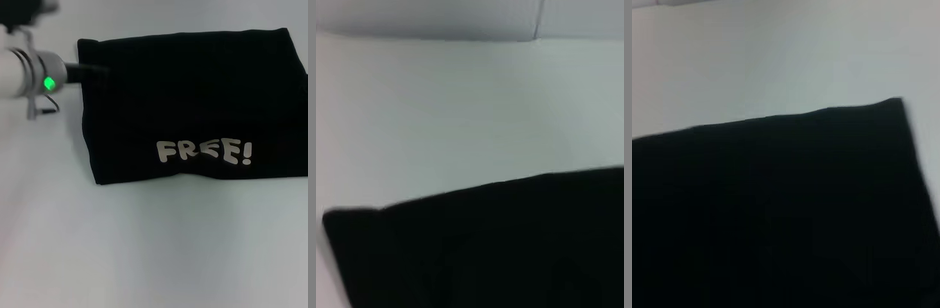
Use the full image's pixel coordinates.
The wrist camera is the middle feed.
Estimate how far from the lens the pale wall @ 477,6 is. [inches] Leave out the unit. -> 28.2
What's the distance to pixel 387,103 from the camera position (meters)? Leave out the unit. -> 0.546
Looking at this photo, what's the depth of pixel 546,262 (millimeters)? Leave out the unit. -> 373
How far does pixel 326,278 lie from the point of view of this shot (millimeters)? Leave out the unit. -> 333
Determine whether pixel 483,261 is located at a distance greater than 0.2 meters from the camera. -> Yes.
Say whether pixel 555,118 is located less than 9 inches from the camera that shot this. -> No.
